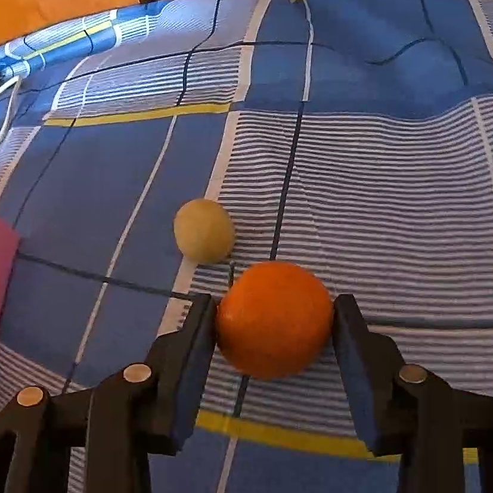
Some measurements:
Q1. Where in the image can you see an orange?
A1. (x=274, y=319)

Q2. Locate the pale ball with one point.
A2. (x=202, y=231)

